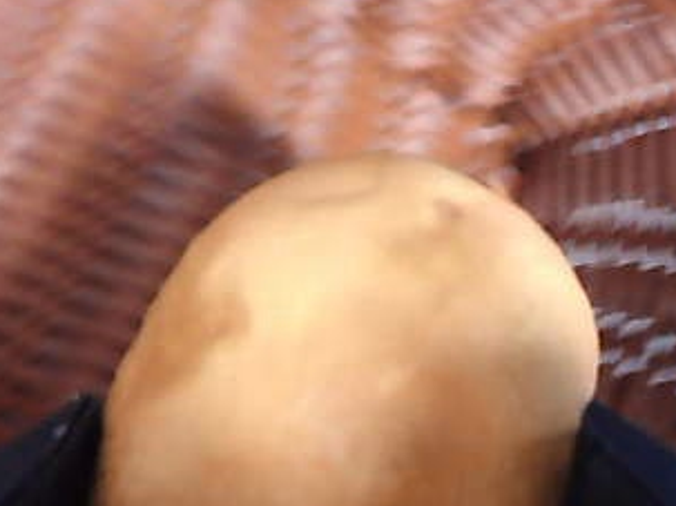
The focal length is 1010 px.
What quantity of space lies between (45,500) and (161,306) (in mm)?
26

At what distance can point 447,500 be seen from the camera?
10.8 cm

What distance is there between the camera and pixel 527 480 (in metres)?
0.113

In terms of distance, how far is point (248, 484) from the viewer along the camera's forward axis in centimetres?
10.6

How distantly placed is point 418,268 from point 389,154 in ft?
0.072

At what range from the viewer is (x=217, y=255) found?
0.119 metres

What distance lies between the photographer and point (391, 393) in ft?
0.349

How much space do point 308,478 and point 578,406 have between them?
36mm

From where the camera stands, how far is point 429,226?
4.55 inches

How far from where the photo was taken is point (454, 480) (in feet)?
0.354

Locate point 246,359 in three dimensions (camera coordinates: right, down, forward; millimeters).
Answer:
(-10, 11, 109)

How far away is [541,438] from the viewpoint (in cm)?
11.4

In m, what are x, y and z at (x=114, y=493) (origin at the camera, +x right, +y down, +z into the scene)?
(-0.025, 0.027, 0.114)

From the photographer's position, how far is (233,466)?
0.106m

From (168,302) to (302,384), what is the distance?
2.4cm

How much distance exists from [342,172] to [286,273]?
19 millimetres

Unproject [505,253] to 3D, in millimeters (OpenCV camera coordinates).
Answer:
(19, 0, 117)

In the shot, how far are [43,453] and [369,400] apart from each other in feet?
0.124
